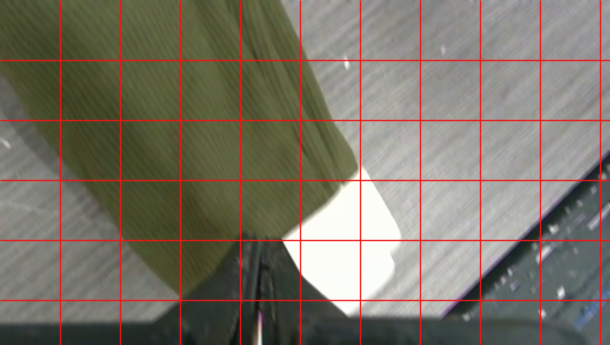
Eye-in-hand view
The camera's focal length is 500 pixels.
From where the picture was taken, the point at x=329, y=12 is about 19.6 cm away.
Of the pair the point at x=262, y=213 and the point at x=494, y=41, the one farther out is the point at x=494, y=41.
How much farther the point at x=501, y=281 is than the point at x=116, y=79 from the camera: 11.9 cm.
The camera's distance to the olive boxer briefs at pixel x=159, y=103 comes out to 14.7 cm.
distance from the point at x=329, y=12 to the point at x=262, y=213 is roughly 8.5 cm
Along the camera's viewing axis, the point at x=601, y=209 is 28.7 cm out.
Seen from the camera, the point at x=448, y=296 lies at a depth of 24.2 cm.
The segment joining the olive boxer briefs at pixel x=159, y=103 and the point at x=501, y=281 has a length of 19.6 cm.
